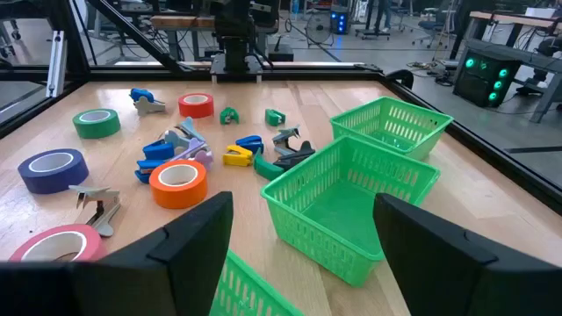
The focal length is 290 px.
Suppose a tracker confused the two and placed the orange tape roll at (178, 178) at the blue tape roll at (55, 169)'s location. In the image, is its error toward the right or left? left
Suppose the robot is aiming for the orange tape roll at (178, 178) but is positioned above the blue tape roll at (55, 169) by mistake. To fix this, should it move right or left? right
